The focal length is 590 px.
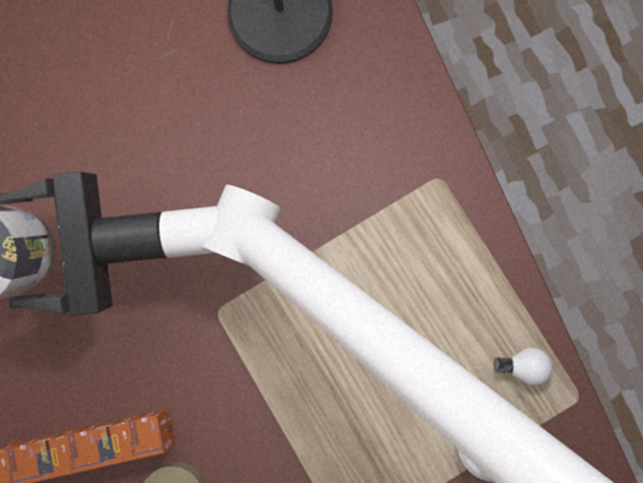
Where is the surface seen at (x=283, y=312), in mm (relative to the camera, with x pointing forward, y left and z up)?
(653, 42, -79)

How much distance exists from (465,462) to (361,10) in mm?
507

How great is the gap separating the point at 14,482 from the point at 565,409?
0.580m

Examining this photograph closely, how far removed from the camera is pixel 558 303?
1.280 meters

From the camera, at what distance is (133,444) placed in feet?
1.978

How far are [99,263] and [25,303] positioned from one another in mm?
75

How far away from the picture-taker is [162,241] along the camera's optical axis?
20.94 inches

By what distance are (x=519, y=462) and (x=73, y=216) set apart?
0.414 m

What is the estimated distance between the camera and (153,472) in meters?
0.624

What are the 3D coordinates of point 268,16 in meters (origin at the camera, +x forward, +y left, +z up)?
(0.669, 0.060, 0.254)

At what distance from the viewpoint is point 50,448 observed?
605 mm

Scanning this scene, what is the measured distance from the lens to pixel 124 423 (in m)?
0.605

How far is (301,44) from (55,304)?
0.377m

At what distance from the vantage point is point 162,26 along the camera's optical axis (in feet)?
2.266

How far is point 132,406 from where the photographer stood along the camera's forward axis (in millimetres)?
650

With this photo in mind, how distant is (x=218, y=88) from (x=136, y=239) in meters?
0.235

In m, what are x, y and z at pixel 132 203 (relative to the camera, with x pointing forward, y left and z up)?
(0.672, 0.215, 0.043)

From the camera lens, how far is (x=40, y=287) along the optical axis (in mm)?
666
